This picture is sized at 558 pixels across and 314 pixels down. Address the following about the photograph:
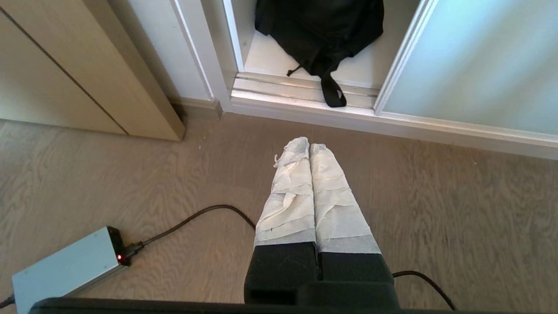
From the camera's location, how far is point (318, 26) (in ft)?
2.678

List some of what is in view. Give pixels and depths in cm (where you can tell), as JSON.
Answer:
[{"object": "grey power brick", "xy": [65, 261], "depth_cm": 64.7}, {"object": "black cable", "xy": [196, 215]}, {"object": "wood-grain floor", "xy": [435, 204], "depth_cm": 74.0}]

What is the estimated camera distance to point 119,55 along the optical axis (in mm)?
497

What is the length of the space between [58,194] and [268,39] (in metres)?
0.756

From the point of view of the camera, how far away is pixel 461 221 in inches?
28.36

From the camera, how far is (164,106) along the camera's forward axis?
67.6cm

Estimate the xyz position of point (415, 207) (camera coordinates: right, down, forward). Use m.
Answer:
(0.354, 0.125, 0.739)

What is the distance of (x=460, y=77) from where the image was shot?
60.4 centimetres

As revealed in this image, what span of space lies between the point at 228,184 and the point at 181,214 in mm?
143

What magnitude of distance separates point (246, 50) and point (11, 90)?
23.32 inches

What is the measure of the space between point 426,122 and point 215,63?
574mm

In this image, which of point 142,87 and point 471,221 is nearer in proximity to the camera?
point 142,87

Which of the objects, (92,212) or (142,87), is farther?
(92,212)

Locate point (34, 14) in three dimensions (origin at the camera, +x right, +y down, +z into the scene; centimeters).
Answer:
(-38.6, -22.8, 43.7)

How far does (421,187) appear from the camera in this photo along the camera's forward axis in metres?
0.761

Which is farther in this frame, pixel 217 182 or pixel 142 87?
pixel 217 182

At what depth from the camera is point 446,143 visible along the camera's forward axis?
2.665 ft

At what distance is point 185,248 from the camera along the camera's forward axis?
70.4 centimetres
